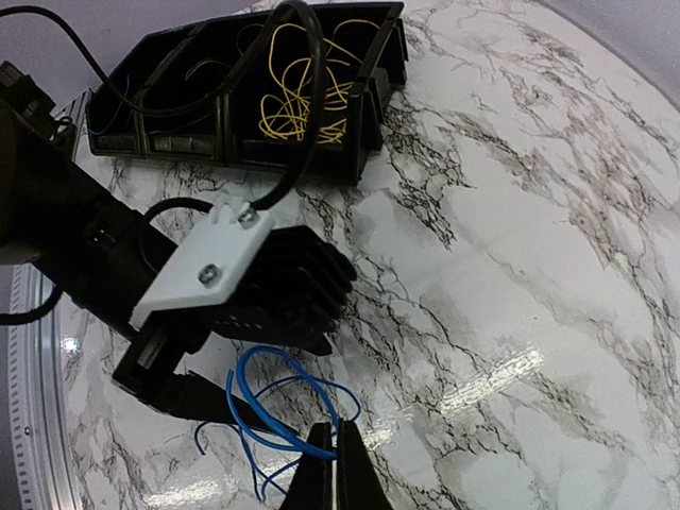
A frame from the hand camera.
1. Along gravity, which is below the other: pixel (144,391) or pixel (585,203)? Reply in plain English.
Pixel (585,203) is lower.
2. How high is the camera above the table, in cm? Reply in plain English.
It's 23.9 centimeters up.
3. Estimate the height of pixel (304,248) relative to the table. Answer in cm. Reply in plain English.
It's 14.8 centimeters up.
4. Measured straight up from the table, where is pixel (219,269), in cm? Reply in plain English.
Its height is 15.0 centimeters.
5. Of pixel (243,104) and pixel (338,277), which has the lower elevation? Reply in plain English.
It's pixel (243,104).
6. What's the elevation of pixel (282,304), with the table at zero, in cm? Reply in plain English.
It's 14.7 centimeters up.
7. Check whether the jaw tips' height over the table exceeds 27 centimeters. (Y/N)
N
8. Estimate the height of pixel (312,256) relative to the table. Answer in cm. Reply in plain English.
It's 14.9 centimeters up.
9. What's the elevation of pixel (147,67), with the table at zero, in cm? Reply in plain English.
Its height is 4.8 centimeters.
